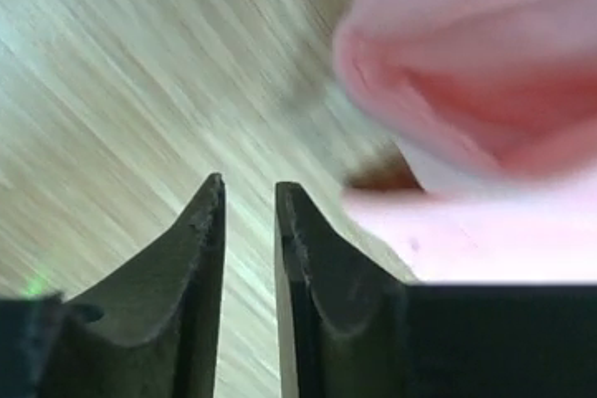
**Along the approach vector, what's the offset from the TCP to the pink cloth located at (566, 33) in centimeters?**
roughly 1.3 centimeters

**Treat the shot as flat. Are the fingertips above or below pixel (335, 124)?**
below

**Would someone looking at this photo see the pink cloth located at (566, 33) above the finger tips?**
yes

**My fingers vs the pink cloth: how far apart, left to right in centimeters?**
6.4 centimeters right

